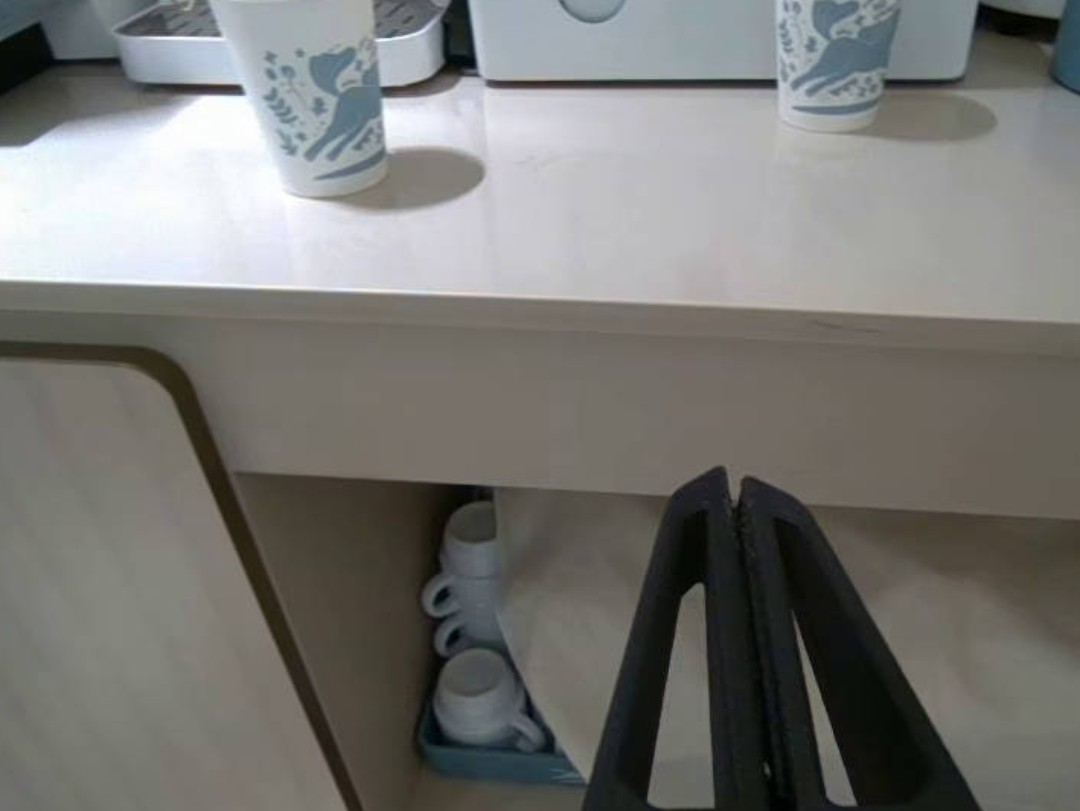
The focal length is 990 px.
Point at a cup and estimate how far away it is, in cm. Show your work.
Position in the image: (299, 32)
Edges: (246, 95), (380, 82)
Apparent span = sqrt((380 - 246)^2 + (95 - 82)^2) = 135 px
Real span: about 5.9 cm
Depth = focal length * real span / apparent span = 990 * 5.9 / 135 = 43.3 cm
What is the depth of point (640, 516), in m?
0.728
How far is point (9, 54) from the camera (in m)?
0.585
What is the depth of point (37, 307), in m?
0.430
